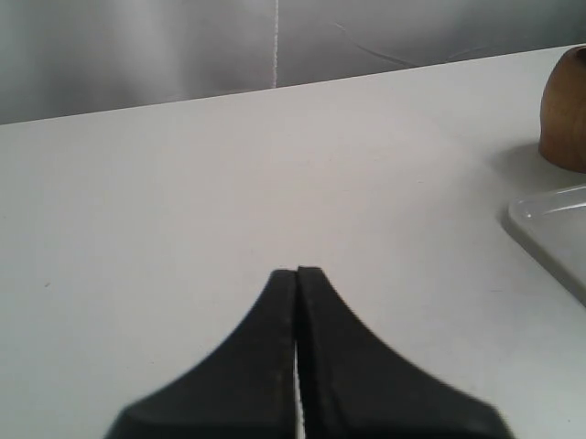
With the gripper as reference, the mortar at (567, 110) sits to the right.
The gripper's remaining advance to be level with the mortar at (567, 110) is 31.5 cm.
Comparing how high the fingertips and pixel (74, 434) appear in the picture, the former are higher.
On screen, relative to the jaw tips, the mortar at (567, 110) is higher.
